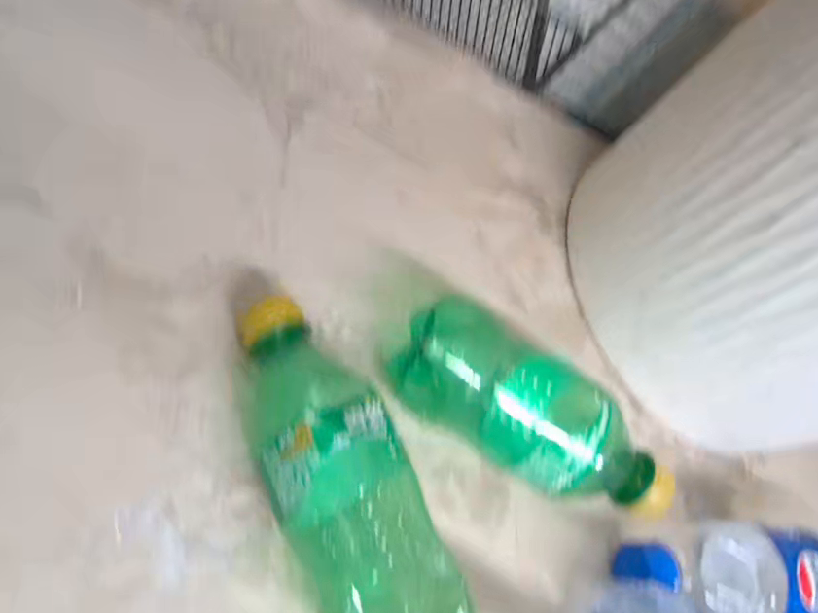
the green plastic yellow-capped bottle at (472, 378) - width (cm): 5.7
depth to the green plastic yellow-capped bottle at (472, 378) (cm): 30.1
